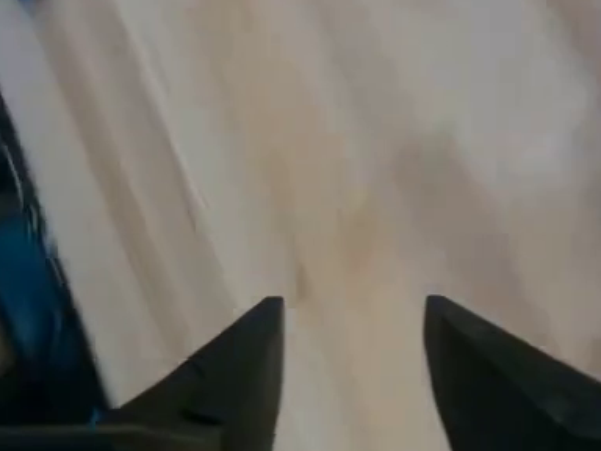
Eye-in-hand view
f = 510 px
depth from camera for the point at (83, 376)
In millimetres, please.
346

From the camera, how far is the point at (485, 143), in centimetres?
17.4

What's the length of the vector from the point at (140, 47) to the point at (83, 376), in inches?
8.6

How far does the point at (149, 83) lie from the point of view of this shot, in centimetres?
27.5

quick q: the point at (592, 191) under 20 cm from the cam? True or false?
true

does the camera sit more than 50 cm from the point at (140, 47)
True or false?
false

